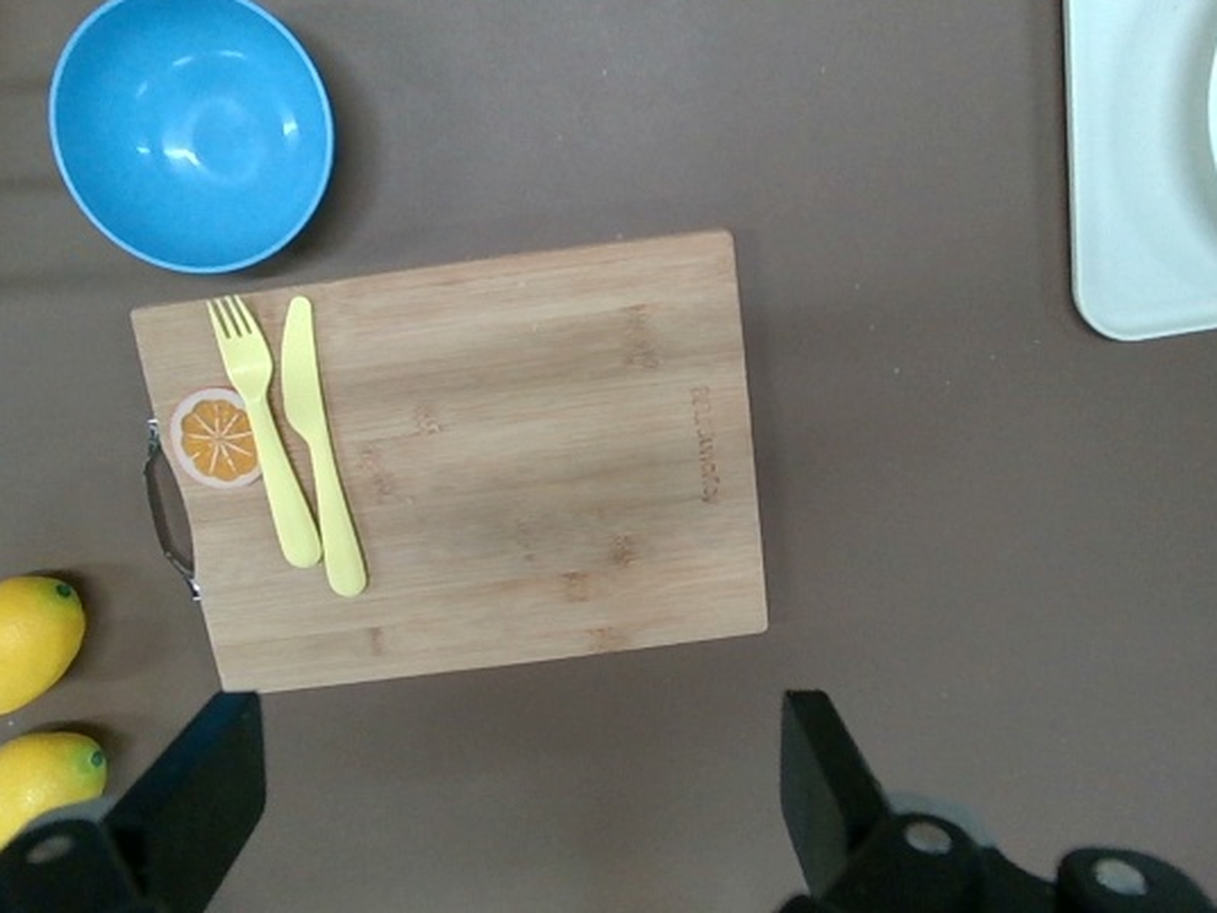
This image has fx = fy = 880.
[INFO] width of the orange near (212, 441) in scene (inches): 1.9
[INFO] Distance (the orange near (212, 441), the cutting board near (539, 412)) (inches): 7.2
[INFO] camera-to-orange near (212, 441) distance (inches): 19.2
